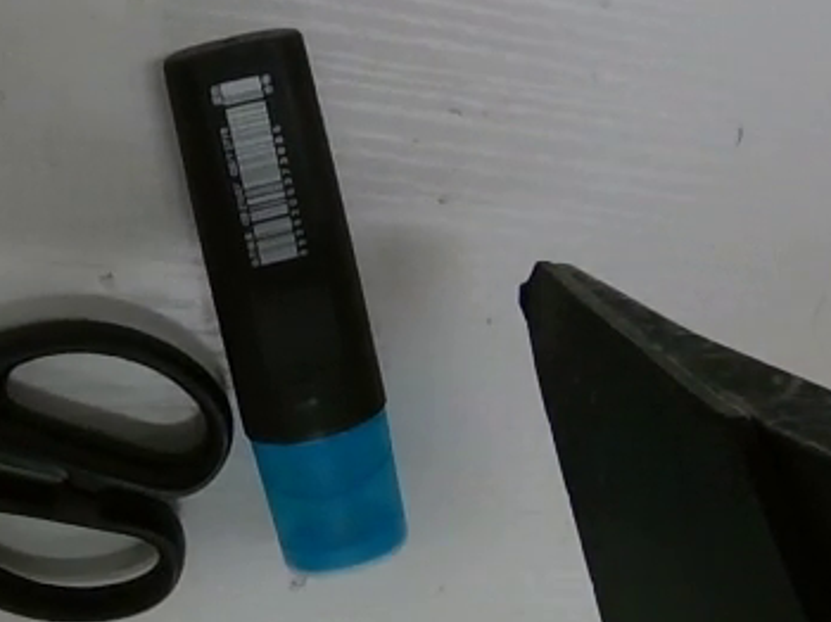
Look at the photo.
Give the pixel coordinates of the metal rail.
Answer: can't see any metal rail
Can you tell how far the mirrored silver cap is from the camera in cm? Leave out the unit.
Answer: can't see any mirrored silver cap
Work out how far the black-handled scissors is from the camera's viewpoint. I need it in cm. Leave out the unit.
Answer: 17.5
